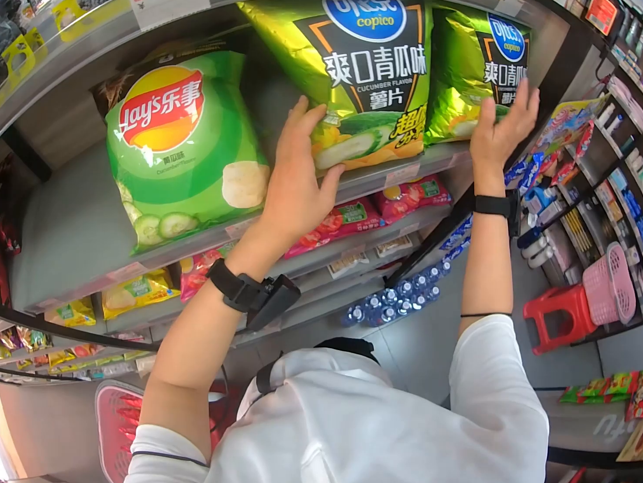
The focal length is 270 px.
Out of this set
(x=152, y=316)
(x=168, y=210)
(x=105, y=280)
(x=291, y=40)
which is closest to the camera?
(x=291, y=40)

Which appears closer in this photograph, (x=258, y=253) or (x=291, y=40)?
(x=291, y=40)

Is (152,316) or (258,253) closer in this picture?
(258,253)

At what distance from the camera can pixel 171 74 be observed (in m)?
0.190

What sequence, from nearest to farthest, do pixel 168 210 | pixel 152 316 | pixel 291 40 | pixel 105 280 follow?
pixel 291 40 → pixel 168 210 → pixel 105 280 → pixel 152 316

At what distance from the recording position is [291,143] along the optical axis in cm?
23.5

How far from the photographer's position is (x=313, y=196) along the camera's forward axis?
252 mm

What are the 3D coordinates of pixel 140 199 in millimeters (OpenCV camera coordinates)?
(-190, -43, 235)

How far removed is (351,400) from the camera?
0.797ft

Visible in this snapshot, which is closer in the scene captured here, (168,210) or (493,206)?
(168,210)

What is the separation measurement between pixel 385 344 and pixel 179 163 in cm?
132.5

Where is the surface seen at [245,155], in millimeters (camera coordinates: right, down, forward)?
(-75, -86, 252)

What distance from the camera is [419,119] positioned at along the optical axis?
257mm

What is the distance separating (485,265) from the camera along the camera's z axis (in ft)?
0.987

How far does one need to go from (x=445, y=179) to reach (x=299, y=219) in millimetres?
495

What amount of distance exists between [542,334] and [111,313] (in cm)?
197.0

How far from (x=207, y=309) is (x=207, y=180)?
132mm

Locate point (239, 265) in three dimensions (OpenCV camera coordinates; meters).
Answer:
(-0.078, 0.023, 0.248)

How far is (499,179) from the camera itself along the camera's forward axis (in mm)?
299

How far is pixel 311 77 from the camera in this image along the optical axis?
0.204 m

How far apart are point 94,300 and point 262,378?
18.65 inches

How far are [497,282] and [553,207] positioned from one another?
5.878 feet

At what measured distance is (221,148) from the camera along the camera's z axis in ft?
0.819
